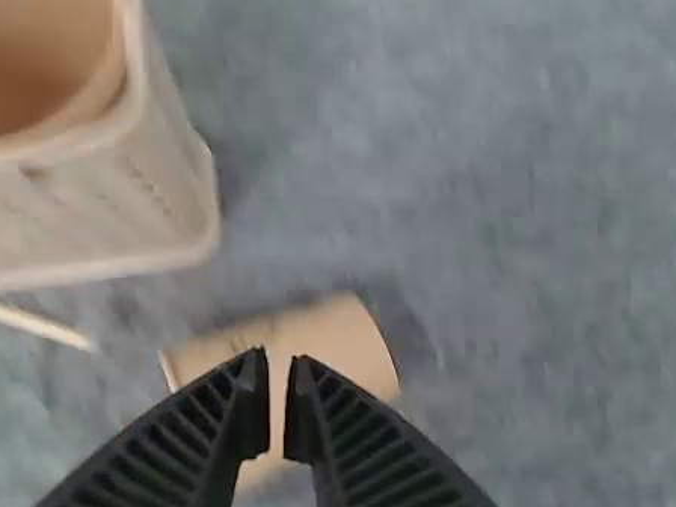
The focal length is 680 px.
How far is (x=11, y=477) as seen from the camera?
316mm

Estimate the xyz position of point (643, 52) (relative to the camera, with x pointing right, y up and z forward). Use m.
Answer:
(0.166, 0.110, 0.378)

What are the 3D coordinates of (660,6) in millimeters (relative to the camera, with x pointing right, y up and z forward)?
(179, 137, 387)

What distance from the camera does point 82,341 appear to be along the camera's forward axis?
33.3 centimetres

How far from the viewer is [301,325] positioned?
0.28m

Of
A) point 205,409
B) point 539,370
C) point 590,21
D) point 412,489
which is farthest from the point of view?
point 590,21

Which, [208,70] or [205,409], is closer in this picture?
[205,409]

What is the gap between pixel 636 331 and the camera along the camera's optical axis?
0.34 meters

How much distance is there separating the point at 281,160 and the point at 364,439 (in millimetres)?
269

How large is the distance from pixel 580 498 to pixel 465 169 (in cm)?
16.9

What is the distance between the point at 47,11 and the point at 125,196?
0.228 feet

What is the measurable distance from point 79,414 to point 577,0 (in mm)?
344

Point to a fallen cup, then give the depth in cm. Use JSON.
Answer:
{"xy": [338, 341], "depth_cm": 27.8}

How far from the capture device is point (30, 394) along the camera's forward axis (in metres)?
0.33

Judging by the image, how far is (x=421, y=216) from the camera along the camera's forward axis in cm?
35.1

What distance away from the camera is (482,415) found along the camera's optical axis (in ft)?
1.07

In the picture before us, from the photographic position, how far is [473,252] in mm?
345

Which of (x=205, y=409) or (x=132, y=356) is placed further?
(x=132, y=356)
